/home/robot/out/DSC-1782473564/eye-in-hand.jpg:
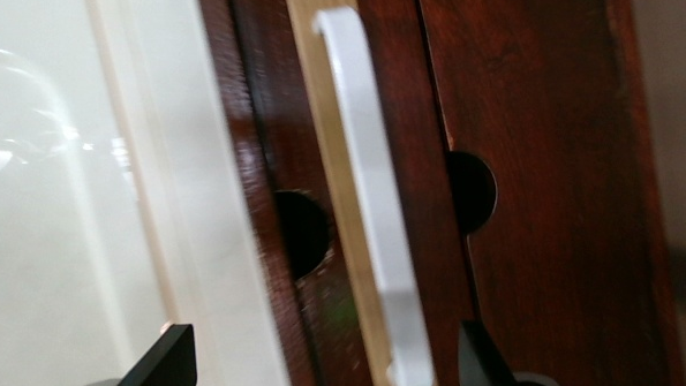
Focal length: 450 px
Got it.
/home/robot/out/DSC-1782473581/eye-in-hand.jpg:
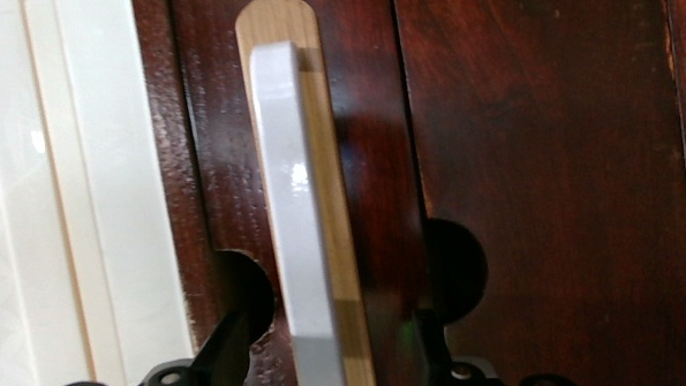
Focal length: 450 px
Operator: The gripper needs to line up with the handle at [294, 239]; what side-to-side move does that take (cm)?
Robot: left 0.7
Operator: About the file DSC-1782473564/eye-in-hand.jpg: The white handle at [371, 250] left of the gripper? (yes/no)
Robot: no
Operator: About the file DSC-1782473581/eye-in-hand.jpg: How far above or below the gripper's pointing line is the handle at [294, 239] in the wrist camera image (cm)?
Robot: up 3.3
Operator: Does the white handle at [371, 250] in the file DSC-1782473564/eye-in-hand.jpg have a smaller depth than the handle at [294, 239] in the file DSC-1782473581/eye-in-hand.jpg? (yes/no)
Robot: no
